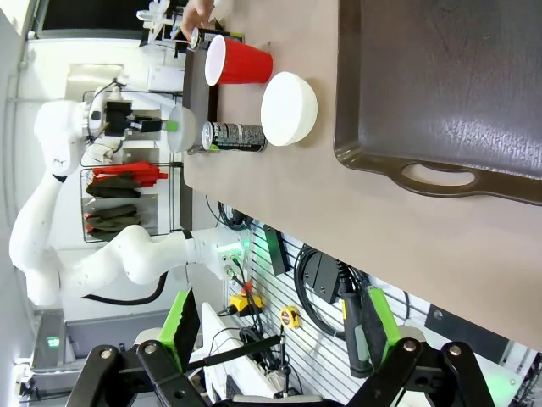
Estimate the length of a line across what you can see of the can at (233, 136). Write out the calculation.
Physical size ≈ 4.6 cm
Opposite edges: (233, 149), (234, 123)
Apparent size = √((234 - 233)² + (149 - 123)²) = 26 px
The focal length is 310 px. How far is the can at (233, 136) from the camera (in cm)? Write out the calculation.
Depth = focal length · physical size / apparent size = 310 · 4.6 / 26 = 54.8 cm
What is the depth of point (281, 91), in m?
0.433
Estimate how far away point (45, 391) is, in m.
0.413
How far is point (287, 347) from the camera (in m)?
0.836
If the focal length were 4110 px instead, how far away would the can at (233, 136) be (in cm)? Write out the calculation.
Depth = focal length · physical size / apparent size = 4110 · 4.6 / 26 = 727.2 cm
